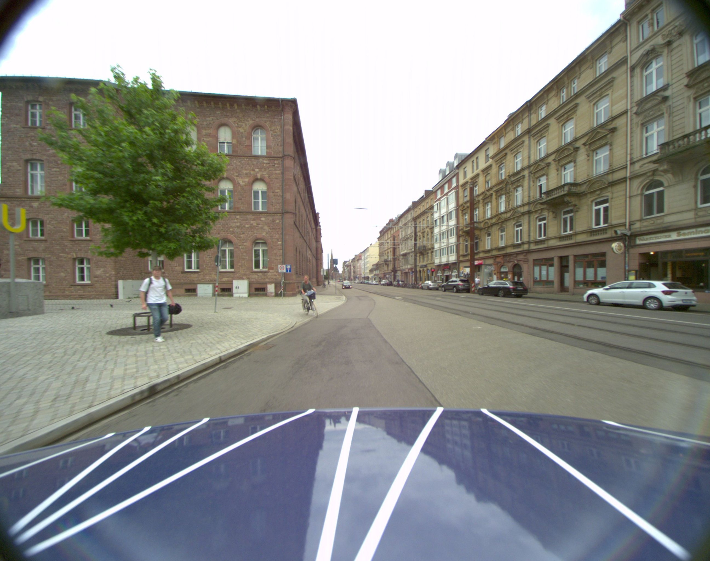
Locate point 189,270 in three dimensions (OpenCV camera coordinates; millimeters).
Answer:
(-14106, -1058, 21022)

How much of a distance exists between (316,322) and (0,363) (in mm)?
7485

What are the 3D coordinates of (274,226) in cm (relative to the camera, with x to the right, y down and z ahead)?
(-706, -481, 2136)

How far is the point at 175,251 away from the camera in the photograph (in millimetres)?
7257

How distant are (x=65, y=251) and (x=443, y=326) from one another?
82.1 feet

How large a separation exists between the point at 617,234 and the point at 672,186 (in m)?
3.30

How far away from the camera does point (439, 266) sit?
45.7 metres

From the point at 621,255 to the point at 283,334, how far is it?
22.8m

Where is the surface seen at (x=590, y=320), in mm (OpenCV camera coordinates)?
(8527, 1348, 9100)

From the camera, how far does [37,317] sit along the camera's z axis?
10.7 m

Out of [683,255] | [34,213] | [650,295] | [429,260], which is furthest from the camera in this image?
[429,260]

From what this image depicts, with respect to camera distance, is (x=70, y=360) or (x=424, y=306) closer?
(x=70, y=360)

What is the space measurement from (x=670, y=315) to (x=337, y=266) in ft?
76.8

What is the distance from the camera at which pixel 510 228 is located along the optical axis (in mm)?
27315

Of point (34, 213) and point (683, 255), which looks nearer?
point (683, 255)

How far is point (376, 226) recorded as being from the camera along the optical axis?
89.5 ft

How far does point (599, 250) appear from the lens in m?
18.5

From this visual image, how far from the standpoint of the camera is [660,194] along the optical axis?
1661cm

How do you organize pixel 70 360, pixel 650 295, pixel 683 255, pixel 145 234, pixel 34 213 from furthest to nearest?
pixel 34 213 → pixel 683 255 → pixel 650 295 → pixel 145 234 → pixel 70 360

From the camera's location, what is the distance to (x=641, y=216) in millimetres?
16075

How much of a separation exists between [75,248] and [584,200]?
37742 millimetres

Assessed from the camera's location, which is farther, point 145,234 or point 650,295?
point 650,295

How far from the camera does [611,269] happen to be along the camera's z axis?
58.1 feet
